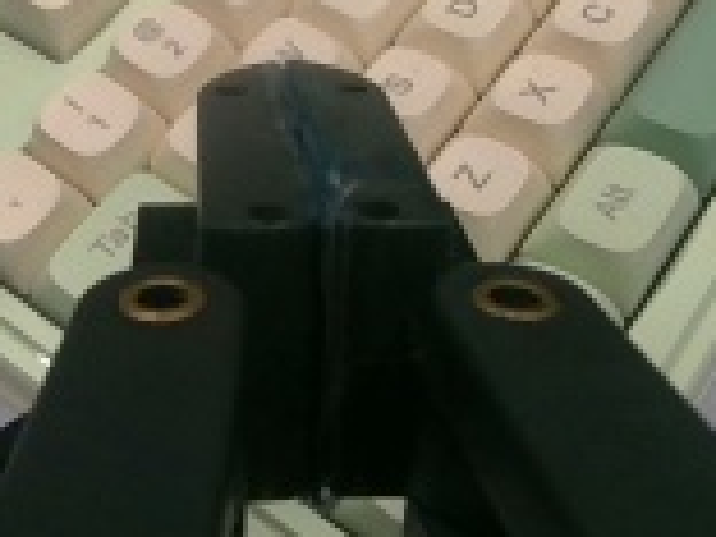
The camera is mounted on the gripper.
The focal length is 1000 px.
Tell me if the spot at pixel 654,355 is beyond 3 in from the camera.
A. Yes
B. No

A

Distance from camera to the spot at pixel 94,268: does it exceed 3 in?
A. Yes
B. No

A

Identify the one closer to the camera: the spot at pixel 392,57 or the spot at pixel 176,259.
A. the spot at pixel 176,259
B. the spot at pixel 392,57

A

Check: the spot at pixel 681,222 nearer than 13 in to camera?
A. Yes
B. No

A

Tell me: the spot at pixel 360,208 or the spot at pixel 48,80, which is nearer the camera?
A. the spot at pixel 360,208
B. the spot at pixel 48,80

A

